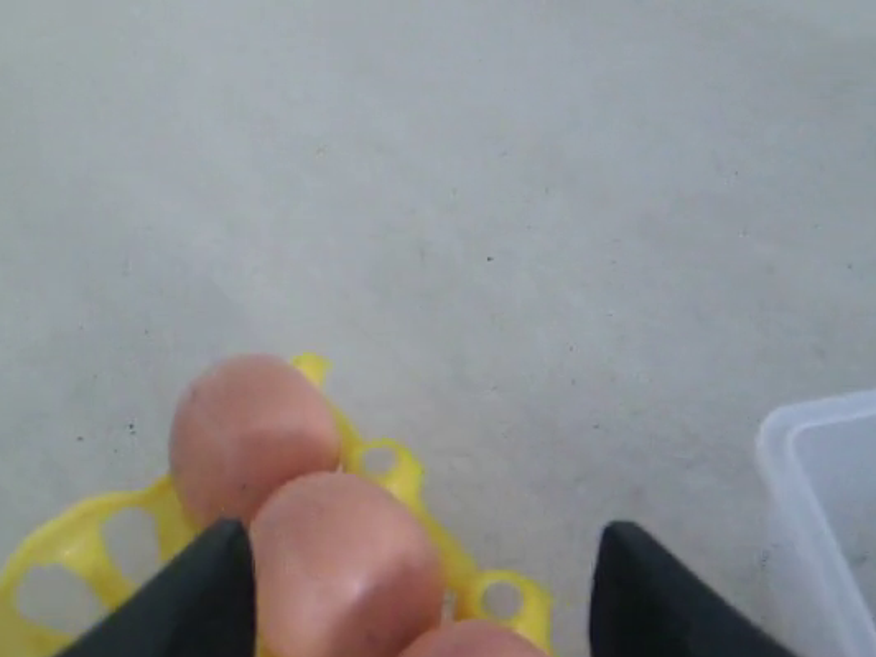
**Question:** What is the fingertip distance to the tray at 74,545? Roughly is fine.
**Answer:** 6 inches.

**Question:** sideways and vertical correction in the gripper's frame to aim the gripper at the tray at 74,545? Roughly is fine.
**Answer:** 4 inches left / 2 inches down.

